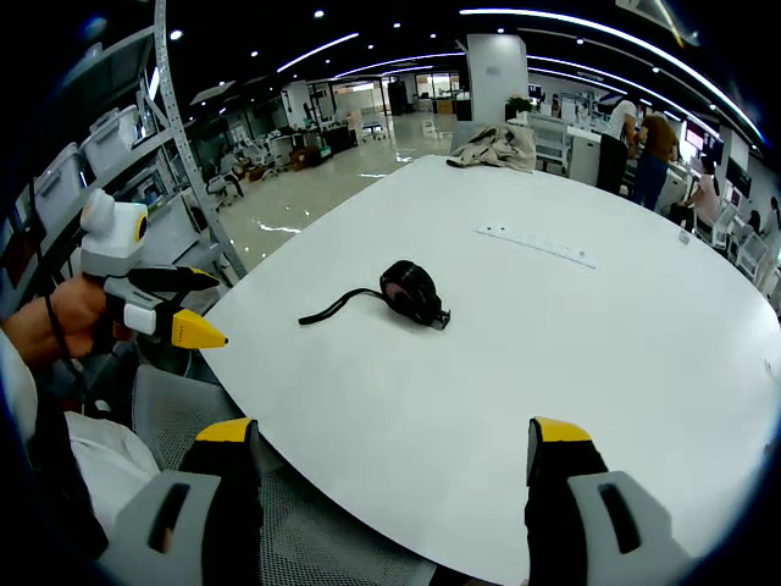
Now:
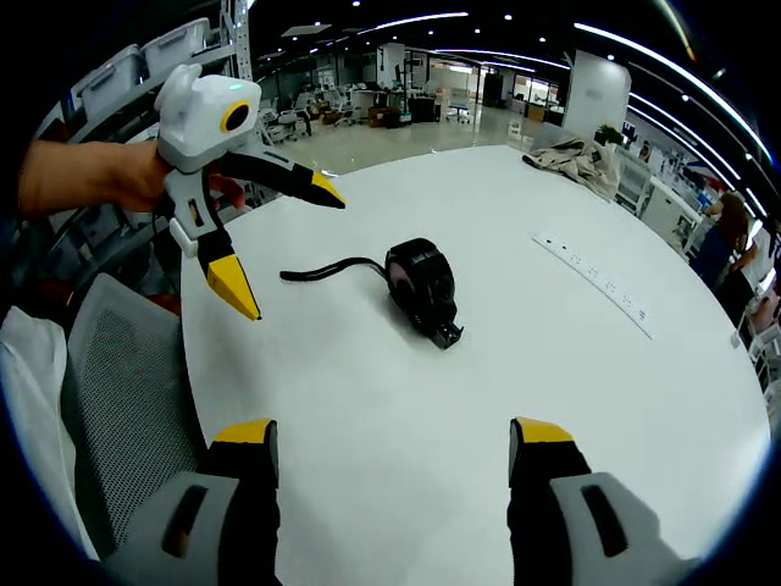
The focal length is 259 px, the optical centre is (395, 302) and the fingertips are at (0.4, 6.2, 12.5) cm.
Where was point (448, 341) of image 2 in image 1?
[443, 323]
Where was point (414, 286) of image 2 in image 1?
[409, 294]
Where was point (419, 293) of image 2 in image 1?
[414, 298]
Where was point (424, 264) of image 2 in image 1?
[410, 277]
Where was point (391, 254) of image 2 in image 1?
[384, 278]
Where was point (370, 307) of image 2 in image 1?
[378, 320]
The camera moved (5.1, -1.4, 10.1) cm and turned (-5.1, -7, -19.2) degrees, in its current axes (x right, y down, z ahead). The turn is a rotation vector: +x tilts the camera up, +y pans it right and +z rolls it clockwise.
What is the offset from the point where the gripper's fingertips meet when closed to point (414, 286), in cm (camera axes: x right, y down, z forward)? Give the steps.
Same point in image 1: (409, 294)
Lens distortion: small
With the camera's turn undone = (409, 294) rotated by (5.1, 7, 19.2) degrees = (446, 281)
Disparity in x = 446 - 414 = 32 px
Pixels from centre = 446 - 395 = 51 px
Depth = (focal length · move right - pixels from centre · move ahead) / disparity = (259 · 5.1 - 51 · 10.1) / 32 = (1320.9 - 515.1) / 32 = 805.8 / 32 = 25.2 cm
Right of the camera = (x - centre x) · depth / focal length = (414 - 395) · 25.2 / 259 = 1.8 cm
Down from the camera = (y - centre y) · depth / focal length = (286 - 302) · 25.2 / 259 = -1.6 cm
Offset = (right, down, depth) - fingertips = (1.8, -1.6, 25.2) - (0.4, 6.2, 12.5) = (1.4, -7.8, 12.7) cm
If I closed now, would that point be between the fingertips? no
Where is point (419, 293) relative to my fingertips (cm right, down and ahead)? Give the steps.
Same point in image 1: (414, 298)
Lens distortion: small
With the camera's turn undone = (414, 298) rotated by (5.1, 7, 19.2) degrees = (450, 287)
Disparity in x = 450 - 419 = 31 px
Pixels from centre = 450 - 395 = 55 px
Depth = (focal length · move right - pixels from centre · move ahead) / disparity = (259 · 5.1 - 55 · 10.1) / 31 = (1320.9 - 555.5) / 31 = 765.4 / 31 = 24.7 cm
Right of the camera = (x - centre x) · depth / focal length = (419 - 395) · 24.7 / 259 = 2.3 cm
Down from the camera = (y - centre y) · depth / focal length = (293 - 302) · 24.7 / 259 = -0.9 cm
Offset = (right, down, depth) - fingertips = (2.3, -0.9, 24.7) - (0.4, 6.2, 12.5) = (1.9, -7.1, 12.2) cm
If I closed now, would that point be between the fingertips? no
